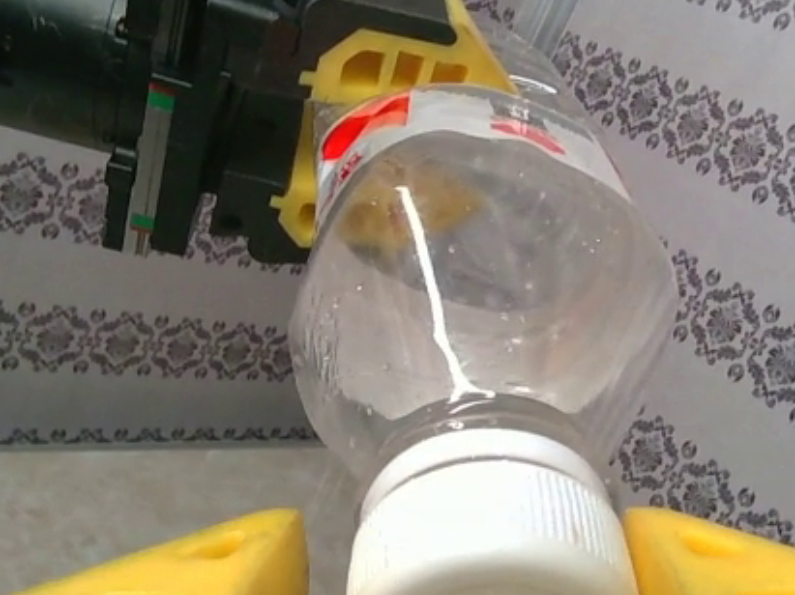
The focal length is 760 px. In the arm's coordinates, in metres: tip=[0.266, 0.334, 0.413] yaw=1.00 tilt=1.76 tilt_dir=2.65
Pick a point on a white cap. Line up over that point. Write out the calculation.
White cap: pixel (488, 570)
Spot straight below the gripper: (464, 546)
Gap right in the image ~ -0.002 m
Gap up in the image ~ -0.019 m
Image right, in the arm's axes = (cos(yaw), sin(yaw)) = (cos(1.00), sin(1.00)) = (0.540, 0.841)
Image up, in the arm's axes = (-sin(yaw), cos(yaw)) = (-0.841, 0.540)
Move = gap right * image right + gap up * image up = -0.002 * (0.540, 0.841) + (-0.019) * (-0.841, 0.540) = (0.015, -0.012) m
New position = tip + move = (0.266, 0.334) + (0.015, -0.012) = (0.281, 0.322) m
Distance to move = sqrt(0.015**2 + (-0.012)**2) = 0.019 m
Already lined up (within 0.02 m)? 0.019 < 0.02, so yes
